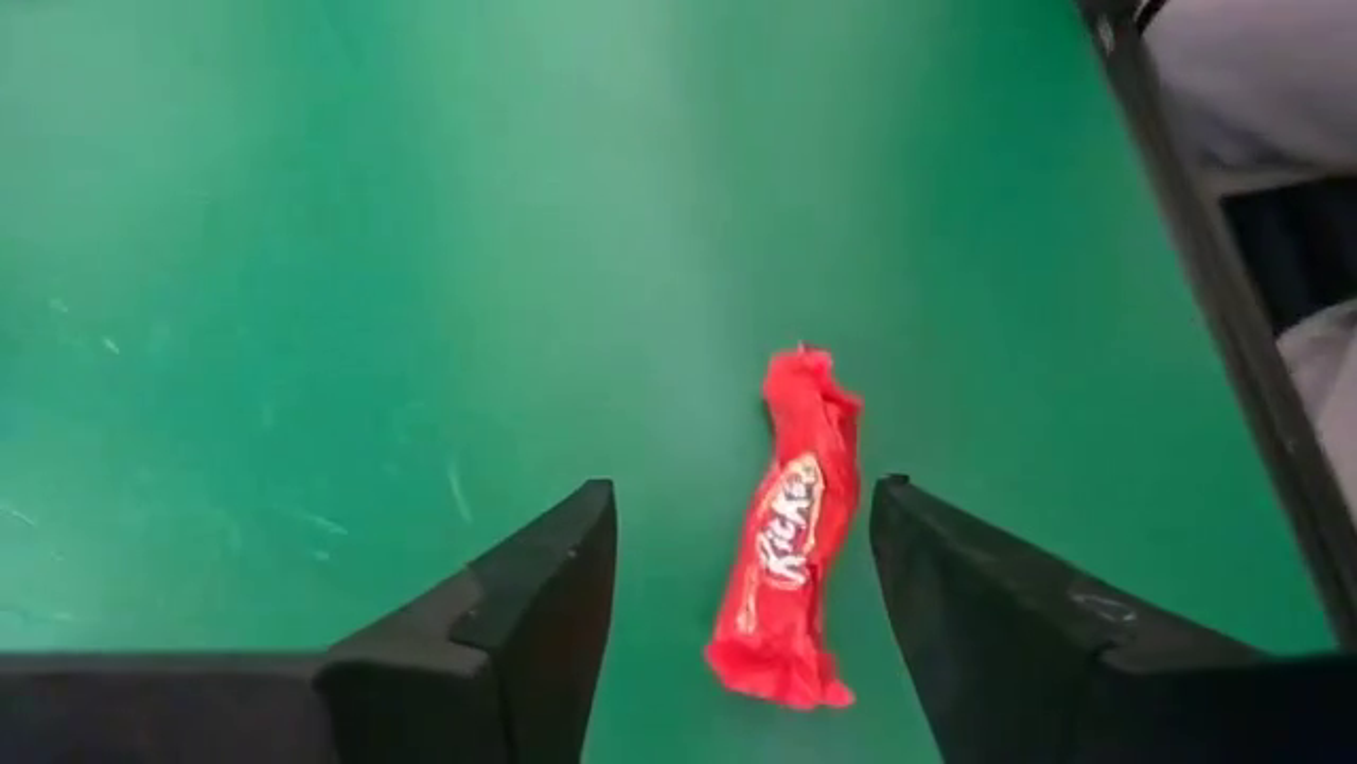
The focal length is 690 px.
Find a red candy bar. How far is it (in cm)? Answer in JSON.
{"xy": [770, 658], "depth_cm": 16.9}
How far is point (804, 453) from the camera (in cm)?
17.9
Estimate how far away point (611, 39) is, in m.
0.231
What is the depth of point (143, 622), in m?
0.185
